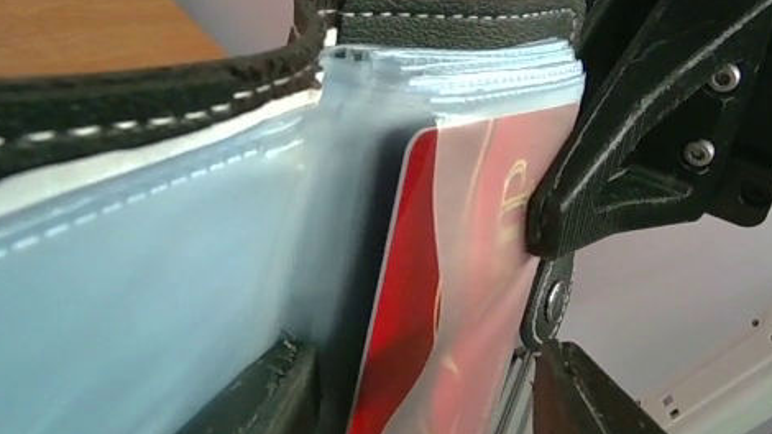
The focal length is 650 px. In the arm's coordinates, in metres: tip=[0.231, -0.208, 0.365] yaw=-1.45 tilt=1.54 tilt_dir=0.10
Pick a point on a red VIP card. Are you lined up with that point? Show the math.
Red VIP card: pixel (455, 270)
Spot straight below the gripper: (416, 381)
Error right in the picture ≈ -0.003 m
Error up in the picture ≈ 0.008 m
Picture right, in the arm's axes = (cos(yaw), sin(yaw)) = (cos(-1.45), sin(-1.45)) = (0.121, -0.993)
Picture up, in the arm's axes = (-sin(yaw), cos(yaw)) = (0.993, 0.121)
Move = error right × picture right + error up × picture up = -0.003 × (0.121, -0.993) + 0.008 × (0.993, 0.121) = (0.008, 0.004) m
Target = tip + move = (0.231, -0.208) + (0.008, 0.004) = (0.239, -0.204) m
Length of the move = √(0.008² + 0.004²) = 0.009 m
Lined up (within 0.02 m)? 0.009 < 0.02, so yes
